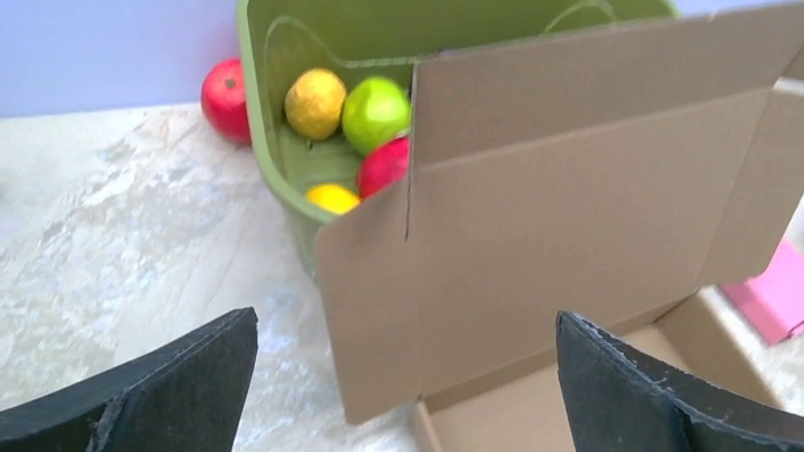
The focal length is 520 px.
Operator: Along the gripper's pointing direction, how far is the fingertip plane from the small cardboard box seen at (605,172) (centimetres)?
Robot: 14.9 cm
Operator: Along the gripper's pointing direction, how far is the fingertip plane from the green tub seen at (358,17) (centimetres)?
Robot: 39.2 cm
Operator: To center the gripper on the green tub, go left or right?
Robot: left
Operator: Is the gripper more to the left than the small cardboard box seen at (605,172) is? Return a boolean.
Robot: true
